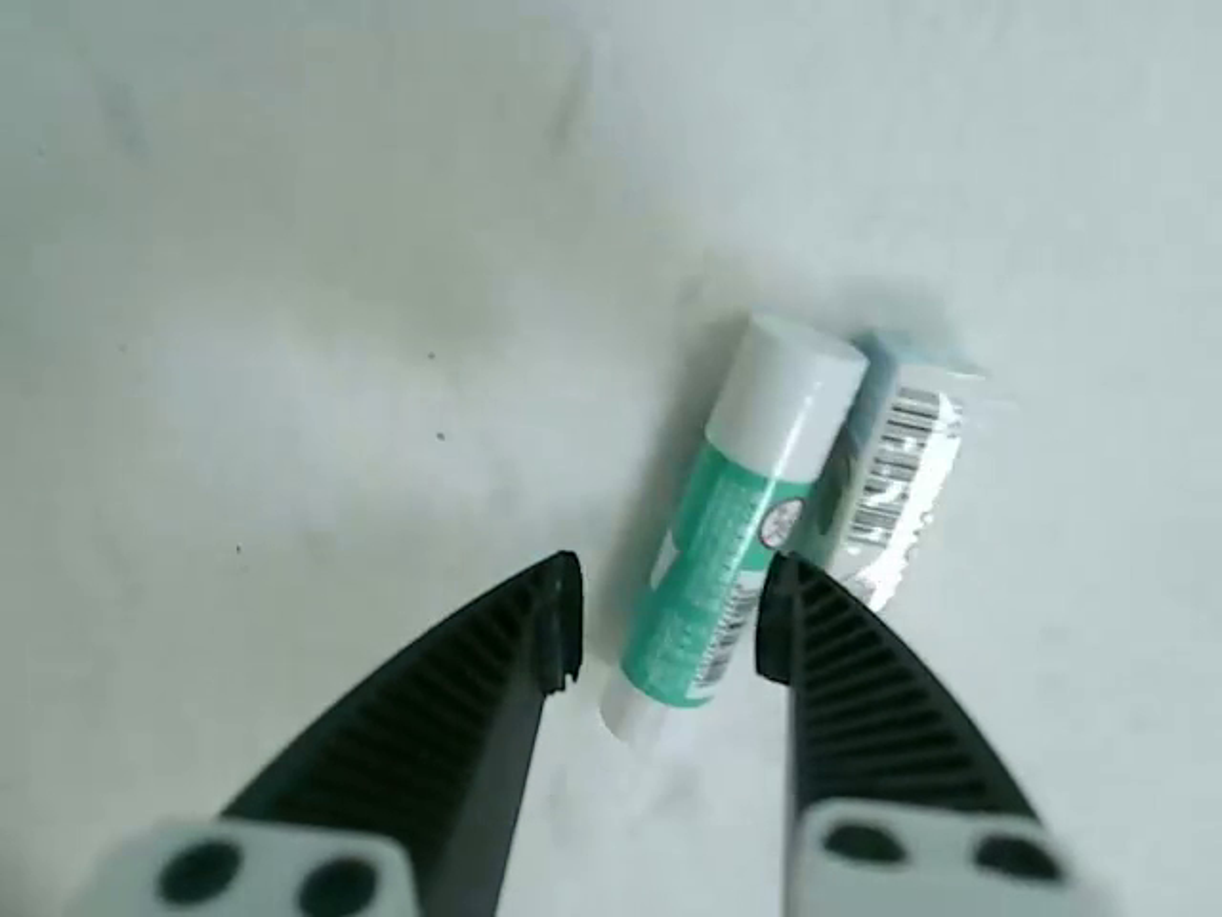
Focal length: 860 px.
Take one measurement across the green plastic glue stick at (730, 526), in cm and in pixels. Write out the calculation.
True size ~ 8.6 cm
Edge pixels: (639, 744), (813, 330)
Apparent size = sqrt((813 - 639)**2 + (744 - 330)**2) = 449 px
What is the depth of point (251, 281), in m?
0.155
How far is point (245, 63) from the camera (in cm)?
14.1
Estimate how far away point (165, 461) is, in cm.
16.8
